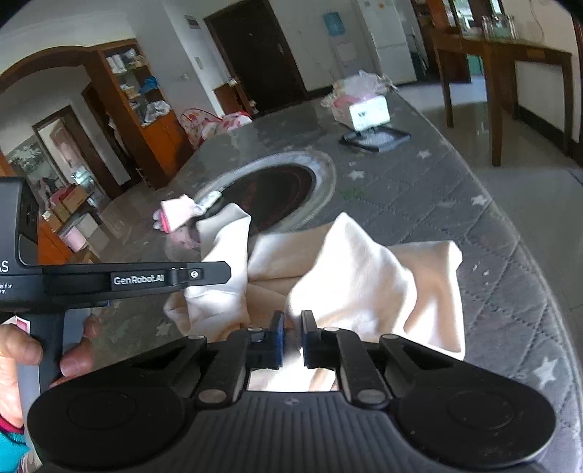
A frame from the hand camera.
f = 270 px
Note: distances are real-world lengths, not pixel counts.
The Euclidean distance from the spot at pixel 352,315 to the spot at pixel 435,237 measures 0.14 m.
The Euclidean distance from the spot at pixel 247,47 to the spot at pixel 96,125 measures 2.81 m.
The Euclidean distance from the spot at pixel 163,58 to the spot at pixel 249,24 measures 1.45 m.
